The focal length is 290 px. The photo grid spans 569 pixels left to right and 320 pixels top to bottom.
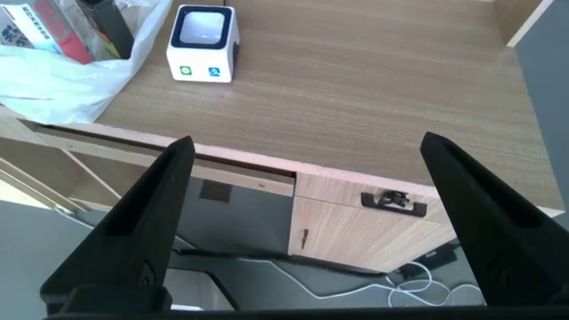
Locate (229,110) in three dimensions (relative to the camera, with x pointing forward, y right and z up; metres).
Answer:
(0.459, -0.086, 0.076)

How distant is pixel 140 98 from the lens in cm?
46.6

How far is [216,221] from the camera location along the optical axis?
111.6 centimetres

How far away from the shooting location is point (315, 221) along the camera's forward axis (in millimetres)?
659

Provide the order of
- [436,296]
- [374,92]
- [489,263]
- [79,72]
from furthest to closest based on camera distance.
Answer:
1. [436,296]
2. [374,92]
3. [79,72]
4. [489,263]

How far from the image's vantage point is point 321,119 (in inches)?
18.02

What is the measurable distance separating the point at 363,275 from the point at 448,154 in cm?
105.2

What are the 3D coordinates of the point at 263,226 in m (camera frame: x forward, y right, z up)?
(1.110, -0.079, -0.259)

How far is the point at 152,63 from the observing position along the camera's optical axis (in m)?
0.505

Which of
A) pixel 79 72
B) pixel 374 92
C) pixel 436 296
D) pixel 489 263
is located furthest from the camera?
pixel 436 296

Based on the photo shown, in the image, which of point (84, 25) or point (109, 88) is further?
point (84, 25)

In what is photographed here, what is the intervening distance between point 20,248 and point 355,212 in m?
1.237

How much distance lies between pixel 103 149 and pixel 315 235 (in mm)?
512

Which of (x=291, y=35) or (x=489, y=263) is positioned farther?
(x=291, y=35)

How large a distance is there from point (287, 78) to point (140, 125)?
0.248 metres

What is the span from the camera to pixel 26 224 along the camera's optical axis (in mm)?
1104

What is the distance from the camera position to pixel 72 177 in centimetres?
100.1

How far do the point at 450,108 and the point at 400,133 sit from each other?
10.8 cm

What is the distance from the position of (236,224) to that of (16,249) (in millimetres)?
812

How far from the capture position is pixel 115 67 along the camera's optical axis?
16.10 inches

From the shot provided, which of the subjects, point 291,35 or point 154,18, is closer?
point 154,18

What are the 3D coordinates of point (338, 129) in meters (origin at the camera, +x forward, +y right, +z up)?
(0.449, 0.083, 0.045)

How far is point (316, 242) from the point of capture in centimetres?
79.1
